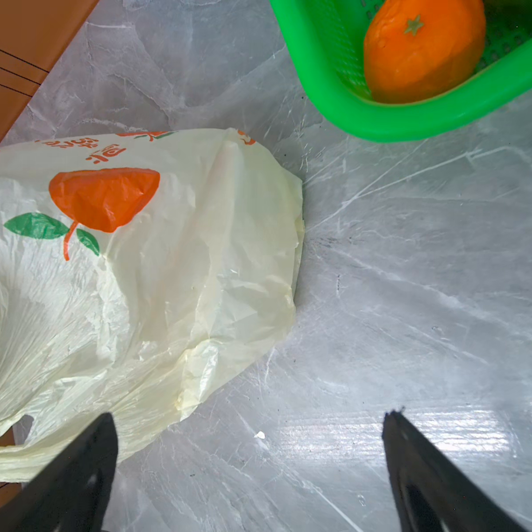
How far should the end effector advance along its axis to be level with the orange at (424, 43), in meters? ~0.146 m
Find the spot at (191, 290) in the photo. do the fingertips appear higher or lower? lower
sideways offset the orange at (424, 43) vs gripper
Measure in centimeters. right by 10.3 cm
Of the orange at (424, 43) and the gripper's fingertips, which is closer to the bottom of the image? the gripper's fingertips
